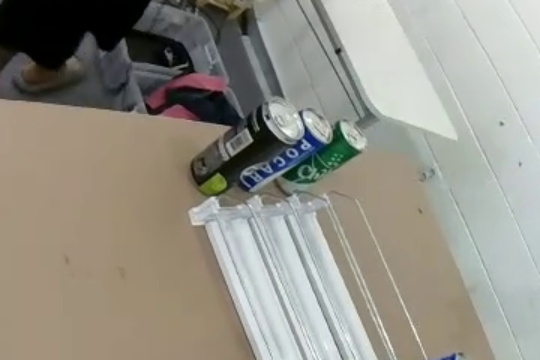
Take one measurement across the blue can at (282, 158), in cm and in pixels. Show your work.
Real size ≈ 13.2 cm
Endpoints: (250, 191), (324, 117)
Size in pixels = √((324 - 250)² + (191 - 117)²) = 105 px
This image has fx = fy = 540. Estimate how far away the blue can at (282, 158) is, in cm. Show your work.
Distance = focal length · real size / size in pixels = 540 · 13.2 / 105 = 67.9 cm
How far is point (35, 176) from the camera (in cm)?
43.8
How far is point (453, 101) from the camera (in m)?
2.149
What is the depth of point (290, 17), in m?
2.368
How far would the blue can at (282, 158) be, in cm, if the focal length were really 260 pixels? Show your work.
Distance = focal length · real size / size in pixels = 260 · 13.2 / 105 = 32.7 cm
